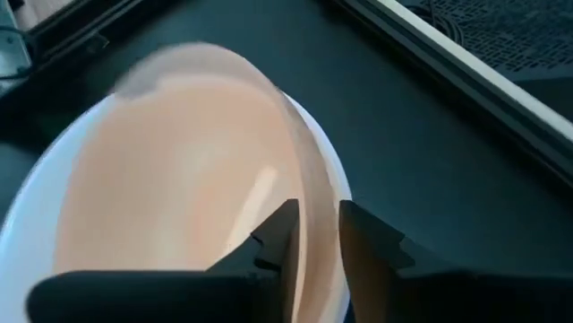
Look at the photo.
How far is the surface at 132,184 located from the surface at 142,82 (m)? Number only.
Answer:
0.061
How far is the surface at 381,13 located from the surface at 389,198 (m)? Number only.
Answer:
0.166
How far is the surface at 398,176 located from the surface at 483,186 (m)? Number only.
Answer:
0.058
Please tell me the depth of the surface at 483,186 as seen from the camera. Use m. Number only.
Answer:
0.206
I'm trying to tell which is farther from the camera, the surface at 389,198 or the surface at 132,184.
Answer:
surface at 389,198
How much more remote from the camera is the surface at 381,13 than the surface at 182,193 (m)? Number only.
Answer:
0.078
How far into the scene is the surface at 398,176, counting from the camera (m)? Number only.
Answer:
0.222
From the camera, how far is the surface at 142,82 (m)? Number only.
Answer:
0.168
